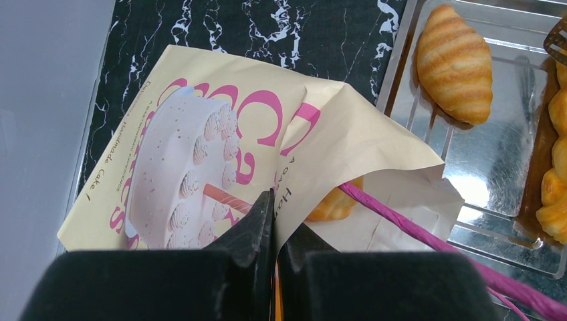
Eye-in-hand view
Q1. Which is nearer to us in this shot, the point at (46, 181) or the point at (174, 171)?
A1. point at (174, 171)

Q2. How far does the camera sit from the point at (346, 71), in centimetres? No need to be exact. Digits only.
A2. 35

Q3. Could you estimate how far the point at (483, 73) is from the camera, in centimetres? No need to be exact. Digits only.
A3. 28

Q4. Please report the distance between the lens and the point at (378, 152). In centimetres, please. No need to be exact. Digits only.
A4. 11

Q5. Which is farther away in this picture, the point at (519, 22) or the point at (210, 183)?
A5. point at (519, 22)

